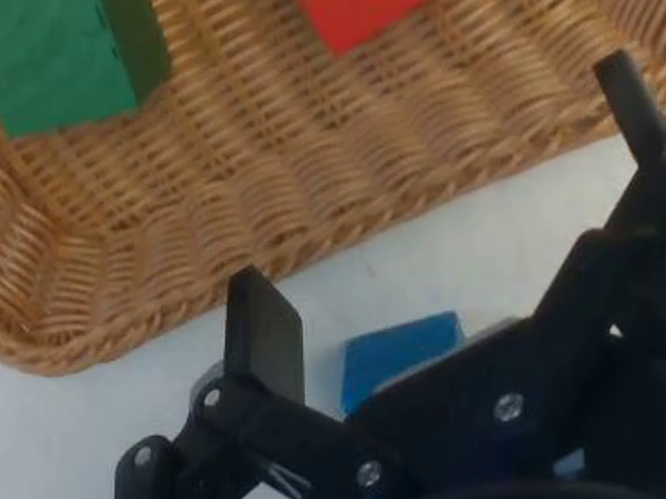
Operator: I'd like the distance from the camera to pixel (x=400, y=327).
Robot: 472 millimetres or so.
Operator: Give me the range from the camera to pixel (x=115, y=271).
Robot: Approximately 436 millimetres.
Operator: How far apart are pixel (x=147, y=327) and pixel (x=198, y=97) in real space, point to point?
Robot: Looks like 89 millimetres.
Operator: Where along the depth axis is pixel (x=147, y=327), counting from the camera?
Robot: Maybe 408 millimetres.
Operator: Please report the distance between the lens and pixel (x=421, y=352).
Robot: Depth: 446 millimetres.
Operator: Work out how far pixel (x=329, y=142) is from the camera's viewpoint.
Robot: Depth: 417 millimetres.
